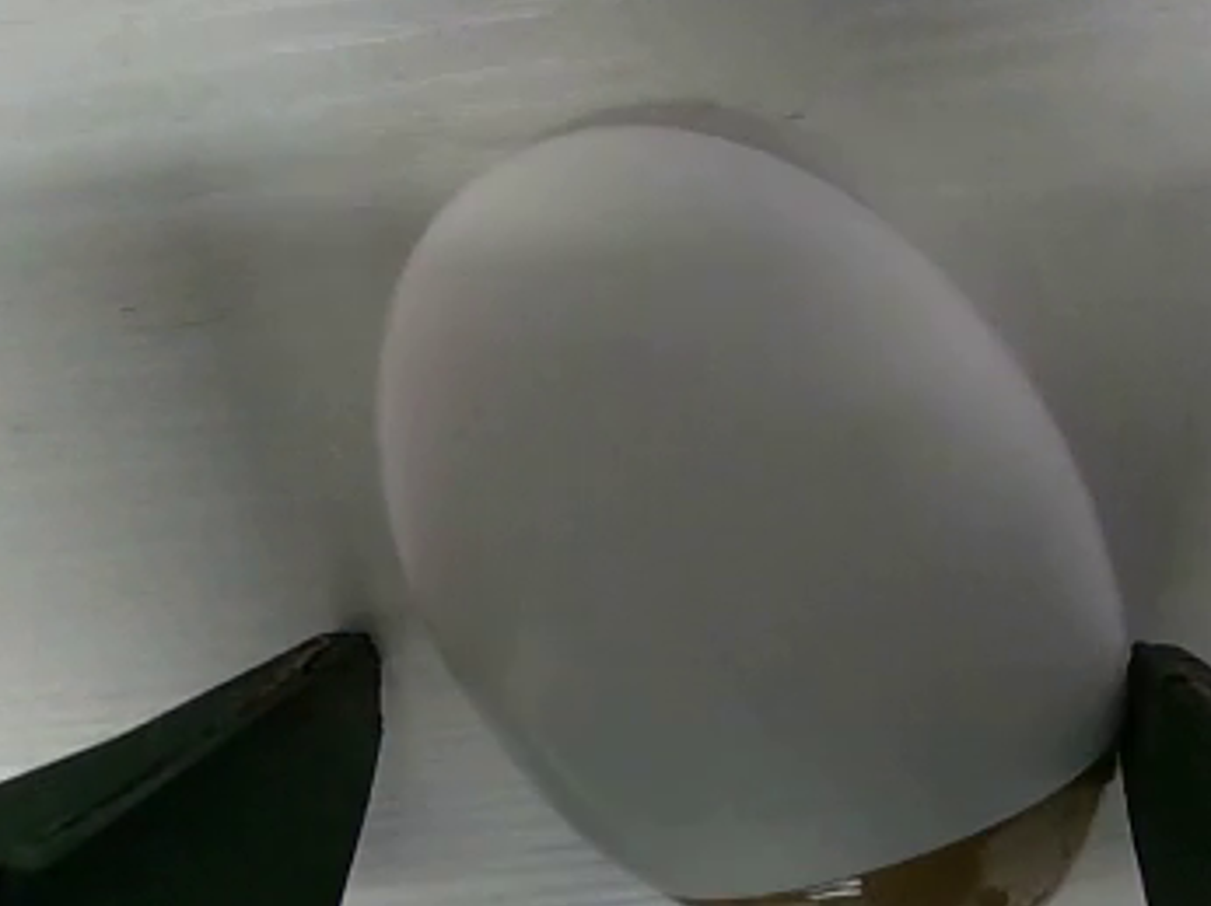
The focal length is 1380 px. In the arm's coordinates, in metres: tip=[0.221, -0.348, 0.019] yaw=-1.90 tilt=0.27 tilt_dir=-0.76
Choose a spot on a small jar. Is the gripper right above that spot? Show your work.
Small jar: pixel (750, 550)
Where the gripper would land: (743, 668)
Offset right in the image ≈ 0.001 m
Offset up in the image ≈ 0.022 m
Image right, in the arm's axes = (cos(yaw), sin(yaw)) = (cos(-1.90), sin(-1.90)) = (-0.323, -0.946)
Image up, in the arm's axes = (-sin(yaw), cos(yaw)) = (0.946, -0.323)
Move = offset right × image right + offset up × image up = 0.001 × (-0.323, -0.946) + 0.022 × (0.946, -0.323) = (0.020, -0.008) m
New position = tip + move = (0.221, -0.348) + (0.020, -0.008) = (0.241, -0.356) m
Length of the move = √(0.020² + (-0.008)²) = 0.022 m
Lined up (within 0.02 m)? 0.022 ≥ 0.02, so no
